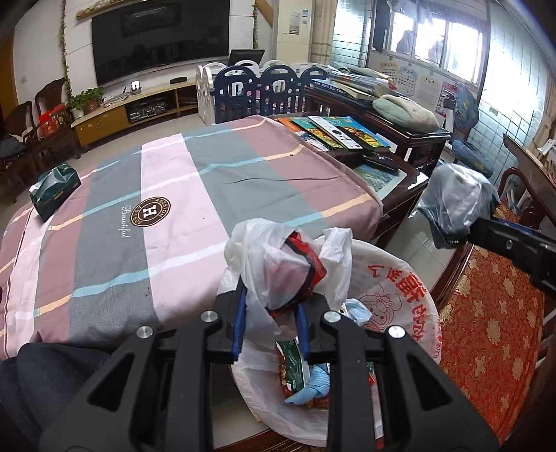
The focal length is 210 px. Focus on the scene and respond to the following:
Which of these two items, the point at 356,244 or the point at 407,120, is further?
the point at 407,120

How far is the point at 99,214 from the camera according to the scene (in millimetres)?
340

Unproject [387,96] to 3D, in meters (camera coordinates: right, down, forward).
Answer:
(0.404, -0.433, 0.548)

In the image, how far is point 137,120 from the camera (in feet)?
5.888

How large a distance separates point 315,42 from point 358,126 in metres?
2.571

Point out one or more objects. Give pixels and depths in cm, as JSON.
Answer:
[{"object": "striped pink-grey cloth", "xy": [166, 194], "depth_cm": 38.3}, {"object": "white plastic bag", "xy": [278, 264], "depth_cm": 9.4}]

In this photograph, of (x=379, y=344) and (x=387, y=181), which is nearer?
(x=379, y=344)

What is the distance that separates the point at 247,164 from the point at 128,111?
216.5cm

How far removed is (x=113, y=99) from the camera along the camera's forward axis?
1595 mm

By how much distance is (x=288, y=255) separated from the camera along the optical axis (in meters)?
0.098

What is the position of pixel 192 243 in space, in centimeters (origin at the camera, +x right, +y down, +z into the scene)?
(-11.5, 3.0, 30.5)

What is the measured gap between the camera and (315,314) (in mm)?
82

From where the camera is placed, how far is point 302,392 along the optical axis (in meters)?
0.229

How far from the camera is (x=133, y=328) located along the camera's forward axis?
211 mm

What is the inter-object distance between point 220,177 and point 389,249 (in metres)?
0.843

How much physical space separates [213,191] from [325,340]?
36.2cm

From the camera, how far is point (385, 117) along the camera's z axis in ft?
1.846

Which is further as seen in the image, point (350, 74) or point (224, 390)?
point (350, 74)
